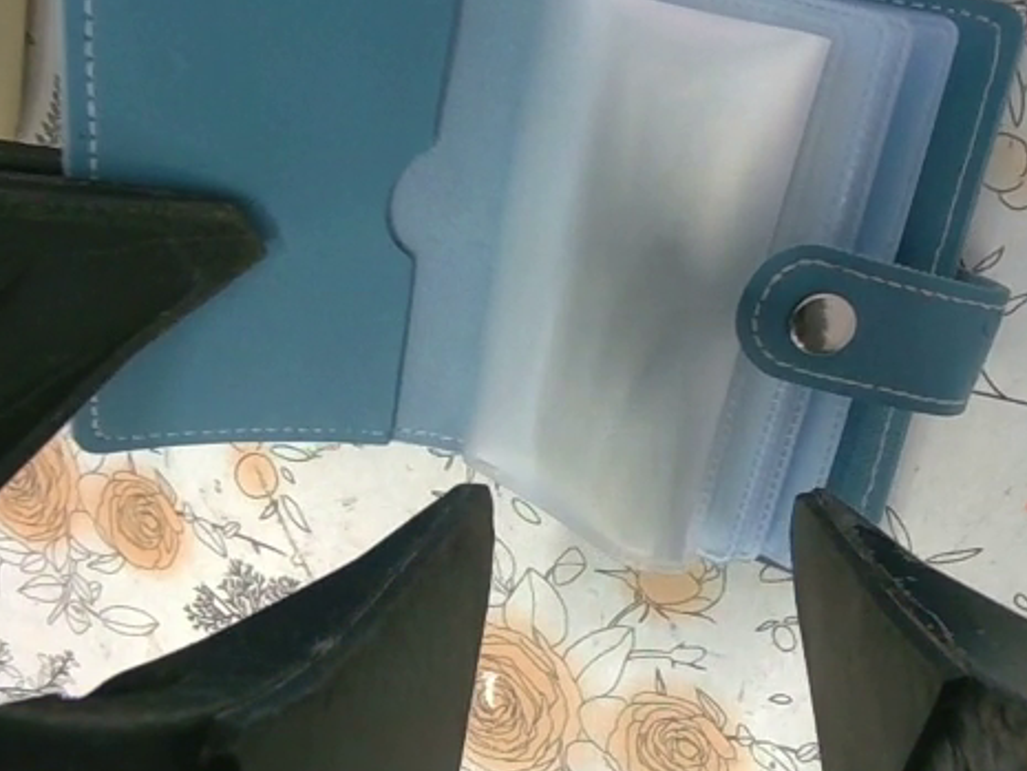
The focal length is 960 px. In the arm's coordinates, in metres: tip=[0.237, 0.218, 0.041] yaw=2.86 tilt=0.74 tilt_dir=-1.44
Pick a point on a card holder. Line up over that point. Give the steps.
Card holder: at (438, 98)
Going straight down, the gripper lands at: (669, 482)
Offset right in the picture ≈ -0.043 m
Offset up in the picture ≈ 0.065 m
Picture right, in the arm's axes = (cos(yaw), sin(yaw)) = (cos(2.86), sin(2.86)) = (-0.961, 0.278)
Picture up, in the arm's axes = (-sin(yaw), cos(yaw)) = (-0.278, -0.961)
Move = offset right × picture right + offset up × picture up = -0.043 × (-0.961, 0.278) + 0.065 × (-0.278, -0.961) = (0.023, -0.074) m
Target = tip + move = (0.237, 0.218) + (0.023, -0.074) = (0.260, 0.144) m
Length of the move = √(0.023² + (-0.074)²) = 0.077 m
Lined up before the move (within 0.02 m)? 0.077 ≥ 0.02, so no
